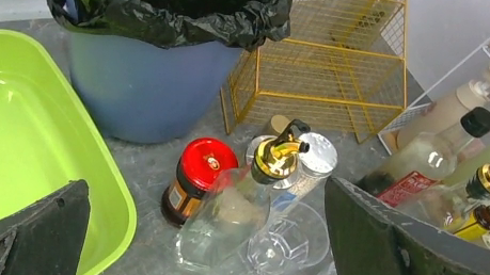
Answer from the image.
What's the lateral misalignment of the cap near [478, 122] relative to the jaws? -> 0.305 m right
From fingertips to the red-lidded jar near [206, 157], what's the distance? -> Approx. 0.321 m
